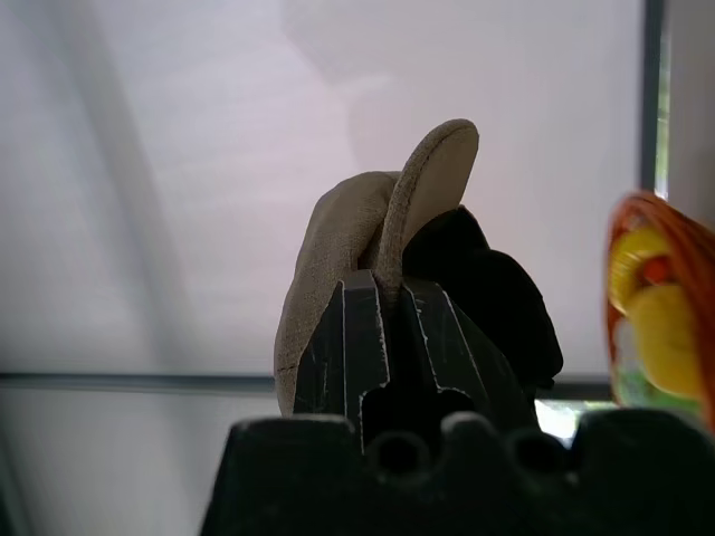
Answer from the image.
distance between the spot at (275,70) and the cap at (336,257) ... 68 centimetres
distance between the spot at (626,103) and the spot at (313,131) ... 45 centimetres
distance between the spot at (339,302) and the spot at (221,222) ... 83 centimetres
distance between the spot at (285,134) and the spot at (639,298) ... 59 centimetres
